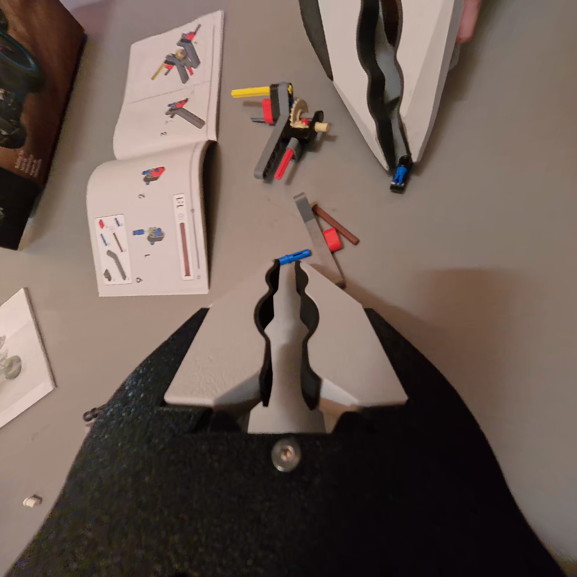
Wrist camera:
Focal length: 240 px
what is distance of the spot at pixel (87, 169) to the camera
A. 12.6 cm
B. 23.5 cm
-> B
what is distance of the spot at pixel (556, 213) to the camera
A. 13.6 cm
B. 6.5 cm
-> A
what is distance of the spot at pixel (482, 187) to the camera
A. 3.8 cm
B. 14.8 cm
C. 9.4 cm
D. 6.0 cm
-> B
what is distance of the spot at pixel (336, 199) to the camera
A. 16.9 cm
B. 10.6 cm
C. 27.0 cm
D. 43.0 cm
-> A
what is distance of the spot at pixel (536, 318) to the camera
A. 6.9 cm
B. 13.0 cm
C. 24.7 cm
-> B
